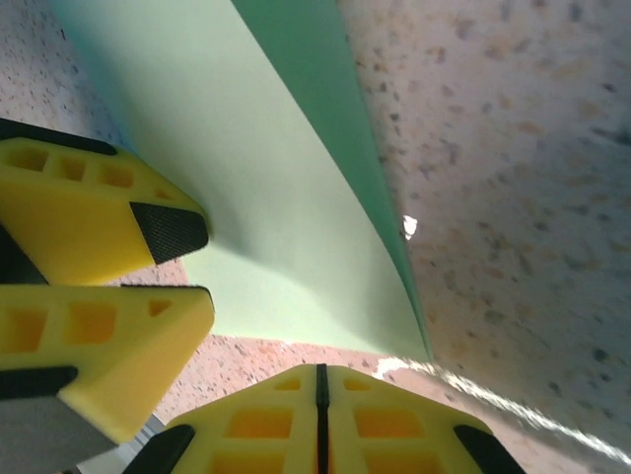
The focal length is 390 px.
### Any idea how far the point at column 374, row 424 is from the point at column 212, row 234?
[A] 12 cm
[B] 18 cm
[C] 5 cm
[D] 8 cm
D

### Let me know the depth of the point at column 490, row 110.
[A] 13 cm
[B] 6 cm
[C] 26 cm
B

### Please estimate how far the point at column 290, row 87 lies from the point at column 355, row 367.
[A] 27 cm
[B] 52 cm
[C] 14 cm
[D] 8 cm
D

### depth from camera for the point at column 212, row 234
[A] 13 cm
[B] 7 cm
[C] 40 cm
[D] 23 cm
A

### Could you tell me how far apart the point at column 390, row 17 and the point at column 602, row 381 really are?
[A] 4 cm
[B] 7 cm
B

### does the point at column 355, row 367 sit closer to the lens than the point at column 290, row 87 does
[A] No
[B] Yes
A

### what depth is the point at column 602, row 381 at
[A] 7 cm
[B] 4 cm
A

